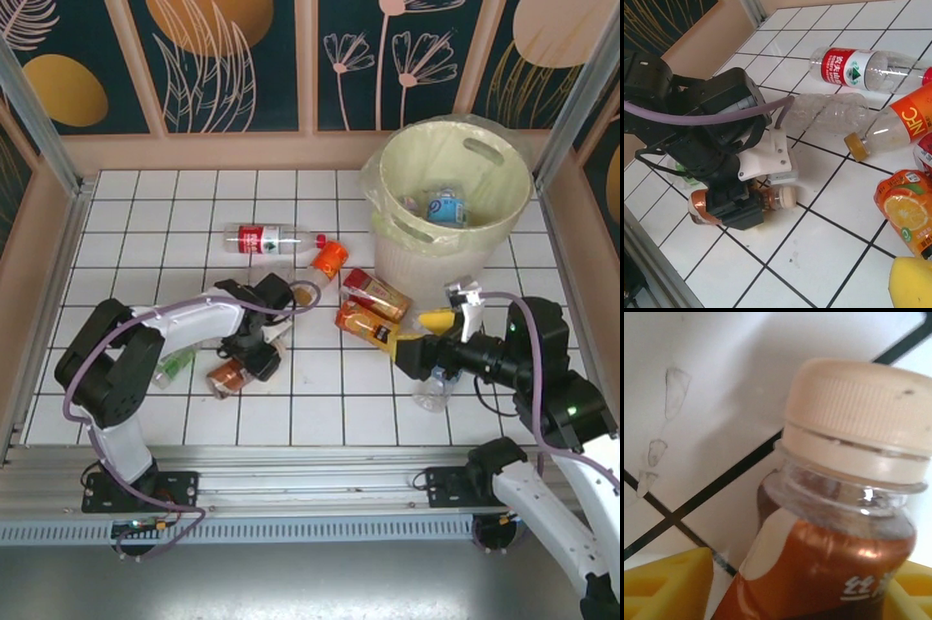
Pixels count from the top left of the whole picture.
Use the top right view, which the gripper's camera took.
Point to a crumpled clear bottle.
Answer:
(830, 112)

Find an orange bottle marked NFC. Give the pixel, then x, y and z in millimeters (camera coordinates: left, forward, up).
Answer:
[916, 119], at (-174, 391, 44)

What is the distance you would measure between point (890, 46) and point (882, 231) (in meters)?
0.37

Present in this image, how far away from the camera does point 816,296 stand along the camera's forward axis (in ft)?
1.15

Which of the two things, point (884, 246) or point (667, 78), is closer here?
point (667, 78)

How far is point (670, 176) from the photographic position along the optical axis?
0.62 metres

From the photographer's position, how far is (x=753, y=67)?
29.69 inches

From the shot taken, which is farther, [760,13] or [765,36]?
[760,13]

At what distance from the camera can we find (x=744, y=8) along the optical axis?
3.037 feet

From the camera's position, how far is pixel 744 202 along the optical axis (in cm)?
38.1

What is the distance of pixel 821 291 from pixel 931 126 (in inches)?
9.78

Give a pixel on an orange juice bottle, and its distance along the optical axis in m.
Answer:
(916, 215), 0.305 m

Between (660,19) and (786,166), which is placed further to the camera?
(660,19)

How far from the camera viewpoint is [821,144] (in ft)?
1.63

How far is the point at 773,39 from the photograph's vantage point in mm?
799

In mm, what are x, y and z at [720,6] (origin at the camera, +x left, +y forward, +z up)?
(171, 870, 436)

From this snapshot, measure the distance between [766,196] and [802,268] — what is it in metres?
0.11

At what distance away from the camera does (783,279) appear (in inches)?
14.87

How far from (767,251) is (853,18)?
55.3 cm

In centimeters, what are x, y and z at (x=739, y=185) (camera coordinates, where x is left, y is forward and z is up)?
(4.9, 36.8, -4.1)
